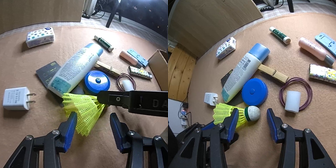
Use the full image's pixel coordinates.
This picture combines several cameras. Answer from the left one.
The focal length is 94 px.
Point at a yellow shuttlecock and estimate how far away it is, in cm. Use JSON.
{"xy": [85, 110], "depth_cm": 12.0}
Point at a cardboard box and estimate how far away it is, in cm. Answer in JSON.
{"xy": [162, 71], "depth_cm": 21.5}
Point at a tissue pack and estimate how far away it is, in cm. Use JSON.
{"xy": [40, 36], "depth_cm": 17.3}
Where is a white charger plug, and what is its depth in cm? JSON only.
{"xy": [15, 98], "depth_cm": 10.9}
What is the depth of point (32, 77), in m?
0.153
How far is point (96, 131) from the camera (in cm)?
14.3
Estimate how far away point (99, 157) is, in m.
0.123
